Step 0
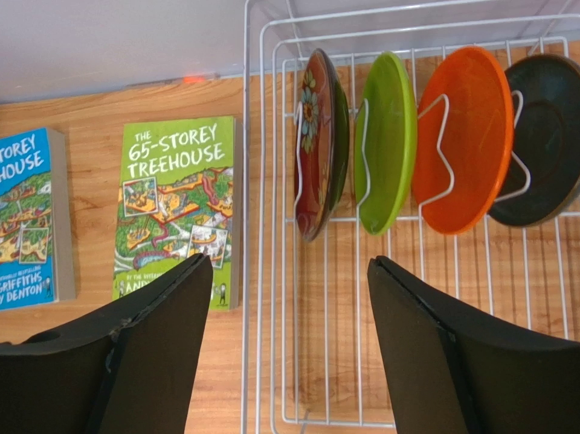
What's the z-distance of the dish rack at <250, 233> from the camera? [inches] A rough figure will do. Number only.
16
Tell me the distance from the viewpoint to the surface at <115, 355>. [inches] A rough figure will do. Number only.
3
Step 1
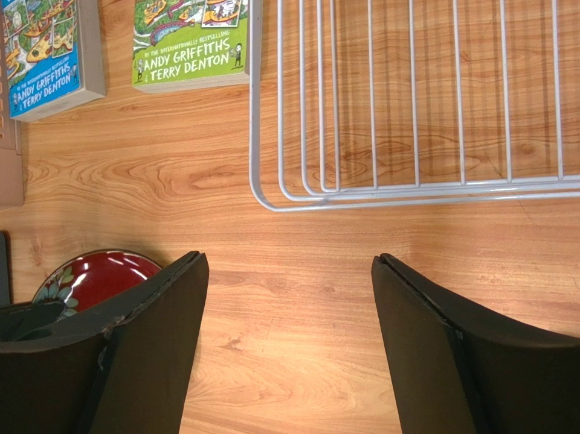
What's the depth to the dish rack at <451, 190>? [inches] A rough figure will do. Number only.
11
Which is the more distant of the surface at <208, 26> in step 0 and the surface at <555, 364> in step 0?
surface at <208, 26> in step 0
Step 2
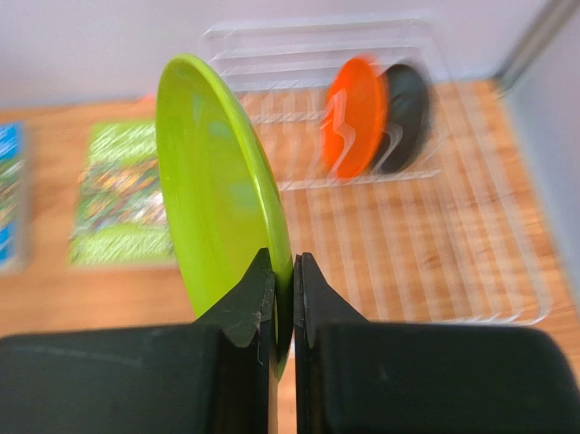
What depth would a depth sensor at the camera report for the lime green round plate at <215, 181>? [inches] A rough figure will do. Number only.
8
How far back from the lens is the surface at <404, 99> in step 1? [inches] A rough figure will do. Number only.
12
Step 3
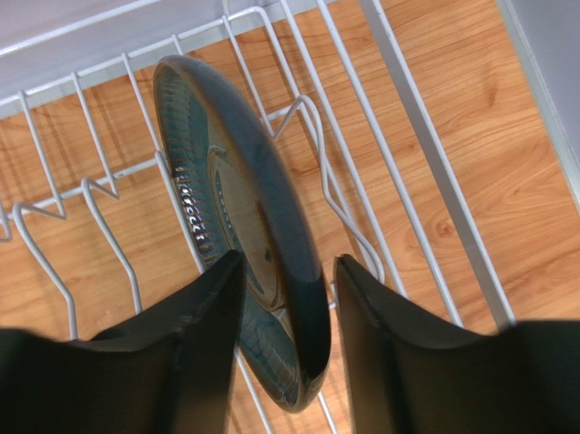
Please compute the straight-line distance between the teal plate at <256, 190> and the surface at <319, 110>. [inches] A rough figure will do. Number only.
6
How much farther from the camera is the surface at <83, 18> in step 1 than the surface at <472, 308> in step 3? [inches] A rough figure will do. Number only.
7
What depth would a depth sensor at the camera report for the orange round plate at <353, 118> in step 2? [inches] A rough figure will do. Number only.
18
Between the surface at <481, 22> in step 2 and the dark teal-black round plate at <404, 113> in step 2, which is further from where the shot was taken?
surface at <481, 22> in step 2
